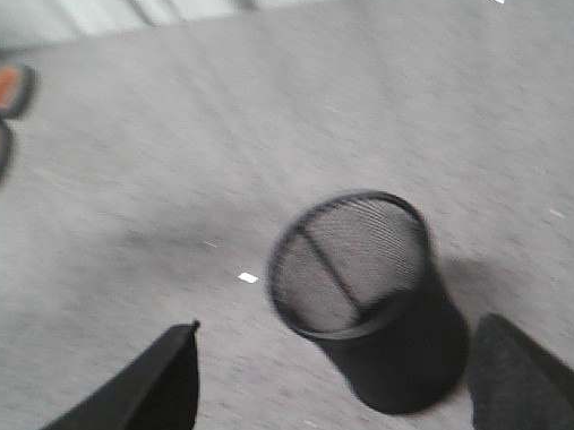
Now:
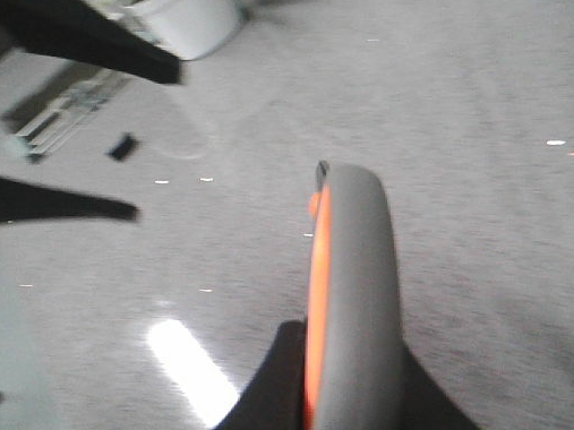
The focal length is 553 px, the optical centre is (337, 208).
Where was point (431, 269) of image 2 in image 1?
[182, 218]
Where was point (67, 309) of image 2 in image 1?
out of view
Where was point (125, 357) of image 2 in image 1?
out of view
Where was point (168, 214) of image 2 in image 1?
out of view
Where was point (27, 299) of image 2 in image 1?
out of view
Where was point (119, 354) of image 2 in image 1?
out of view
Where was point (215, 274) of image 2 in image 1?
out of view
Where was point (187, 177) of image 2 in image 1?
out of view
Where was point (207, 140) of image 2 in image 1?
out of view
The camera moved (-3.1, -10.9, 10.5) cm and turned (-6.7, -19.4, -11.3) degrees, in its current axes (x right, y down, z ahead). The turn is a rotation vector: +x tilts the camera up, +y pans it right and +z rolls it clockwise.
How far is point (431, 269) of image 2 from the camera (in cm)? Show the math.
In image 1: (182, 218)
Lens distortion: small
With the camera's turn undone = (182, 218) rotated by (6.7, 19.4, 11.3) degrees = (379, 142)
Shift in y = 142 − 269 = -127 px
Pixels from centre = 142 − 208 = -66 px
Depth = (focal length × move down − pixels from centre × move ahead) ÷ shift = (553 × (-10.9) − (-66) × 10.5) ÷ (-127) = (-6027.7 − (-693)) ÷ (-127) = -5334.7 ÷ (-127) = 42.0 cm
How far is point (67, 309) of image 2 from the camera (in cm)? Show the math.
In image 1: out of view, so can't triangulate
Depth ≈ 62.6 cm
